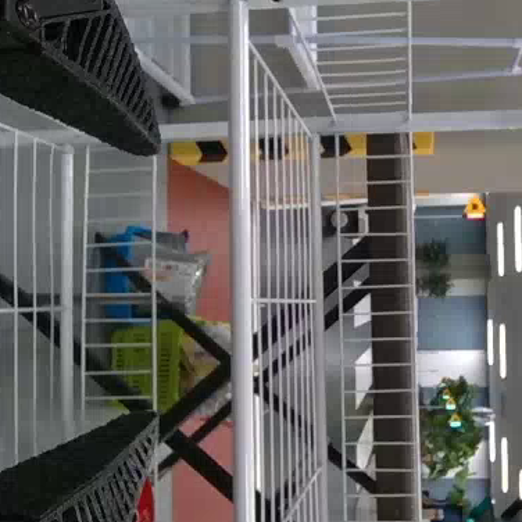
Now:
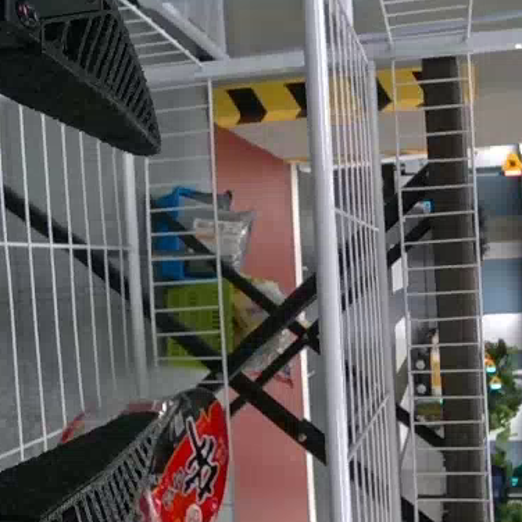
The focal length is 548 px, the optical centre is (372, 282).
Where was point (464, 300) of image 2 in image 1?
[399, 373]
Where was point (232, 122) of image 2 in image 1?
[193, 160]
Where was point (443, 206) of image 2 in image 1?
[382, 278]
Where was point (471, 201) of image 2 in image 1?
[409, 273]
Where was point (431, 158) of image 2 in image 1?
[371, 232]
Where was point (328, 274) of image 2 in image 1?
[243, 373]
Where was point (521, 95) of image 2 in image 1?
[478, 149]
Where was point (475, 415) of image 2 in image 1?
[408, 489]
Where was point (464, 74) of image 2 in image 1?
[406, 151]
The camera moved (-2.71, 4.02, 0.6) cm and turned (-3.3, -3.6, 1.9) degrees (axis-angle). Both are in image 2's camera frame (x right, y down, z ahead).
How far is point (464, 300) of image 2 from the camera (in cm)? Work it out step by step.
Same point in image 1: (399, 373)
Lens distortion: small
With the camera's turn undone = (399, 373) rotated by (3.3, 3.6, -1.9) degrees = (436, 340)
Shift in y = 340 - 300 = 40 px
Pixels from centre = 340 - 282 = 58 px
Depth = (focal length * move down - pixels from centre * move ahead) / shift = (548 * 4.02 - 58 * 0.6) / 40 = (2202.96 - 34.8) / 40 = 2168.16 / 40 = 54.2 cm
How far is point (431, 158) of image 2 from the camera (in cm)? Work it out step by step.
Same point in image 1: (371, 232)
Lens distortion: small
With the camera's turn undone = (371, 232) rotated by (3.3, 3.6, -1.9) degrees = (403, 199)
Shift in y = 199 - 158 = 41 px
Pixels from centre = 199 - 282 = -83 px
Depth = (focal length * move down - pixels from centre * move ahead) / shift = (548 * 4.02 - (-83) * 0.6) / 41 = (2202.96 - (-49.8)) / 41 = 2252.76 / 41 = 54.9 cm
